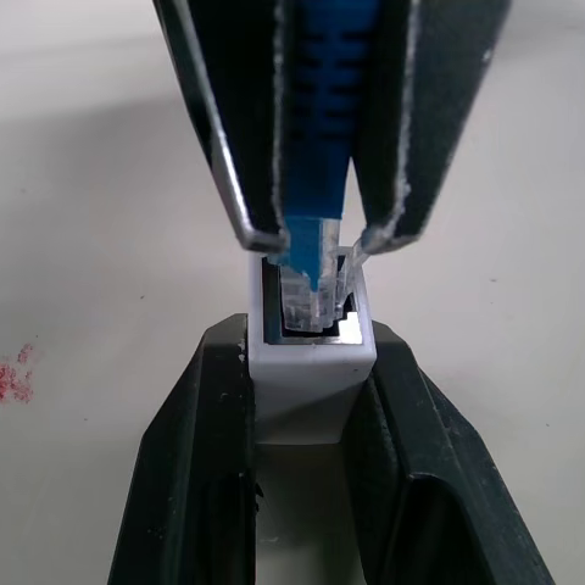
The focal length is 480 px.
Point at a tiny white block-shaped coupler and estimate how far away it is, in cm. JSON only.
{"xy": [308, 378], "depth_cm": 7.2}
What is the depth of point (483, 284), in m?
0.111
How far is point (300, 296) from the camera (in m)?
0.068
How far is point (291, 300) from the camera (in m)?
0.069
